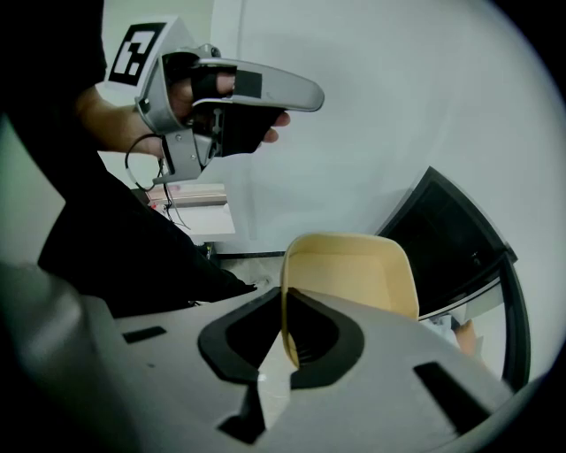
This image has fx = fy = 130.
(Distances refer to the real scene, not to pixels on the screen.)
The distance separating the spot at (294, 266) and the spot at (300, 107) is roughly 16.7 centimetres.
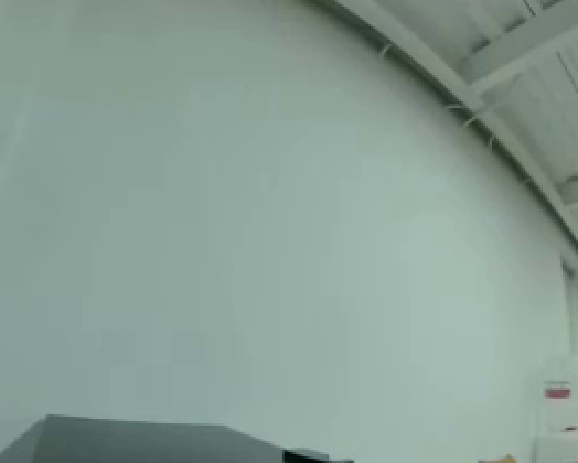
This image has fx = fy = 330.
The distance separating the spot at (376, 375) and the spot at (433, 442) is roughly 45.4 centimetres.
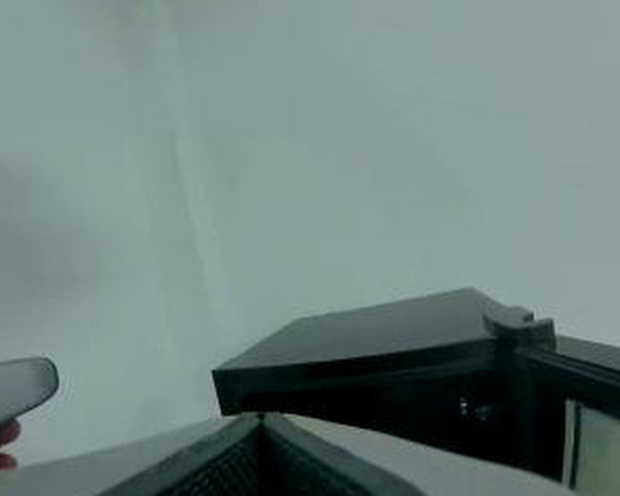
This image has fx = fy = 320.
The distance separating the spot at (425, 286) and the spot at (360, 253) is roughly 14.8 centimetres.
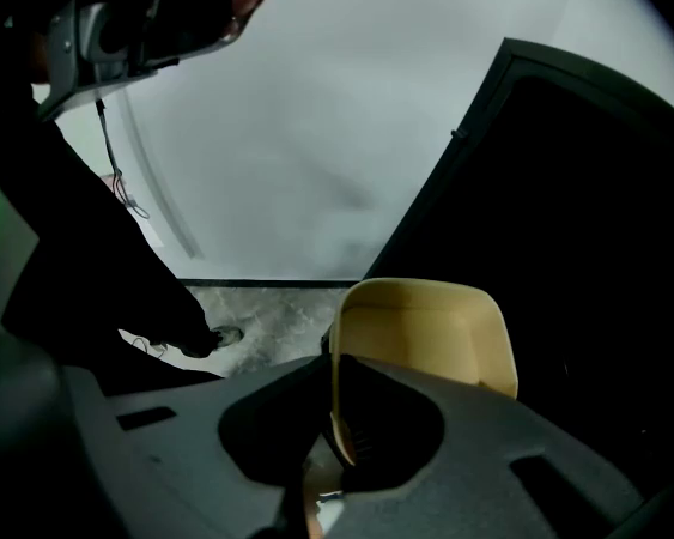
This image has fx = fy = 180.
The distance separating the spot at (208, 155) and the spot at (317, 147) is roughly 29.1 centimetres.
